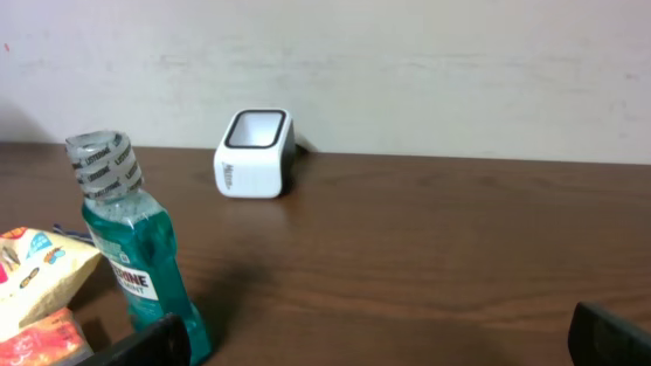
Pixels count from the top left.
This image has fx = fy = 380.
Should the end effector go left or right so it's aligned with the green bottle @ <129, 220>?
left
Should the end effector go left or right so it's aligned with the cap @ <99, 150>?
left
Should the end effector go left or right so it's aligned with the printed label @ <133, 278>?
left
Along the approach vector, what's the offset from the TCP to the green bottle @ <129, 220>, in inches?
5.0
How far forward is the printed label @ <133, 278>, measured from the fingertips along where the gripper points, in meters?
0.126
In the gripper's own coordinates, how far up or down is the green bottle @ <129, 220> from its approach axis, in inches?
down: 1.2
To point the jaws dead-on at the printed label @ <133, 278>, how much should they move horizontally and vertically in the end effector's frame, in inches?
left: 6.0 / down: 2.8
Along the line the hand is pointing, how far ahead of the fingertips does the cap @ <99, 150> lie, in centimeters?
13.4
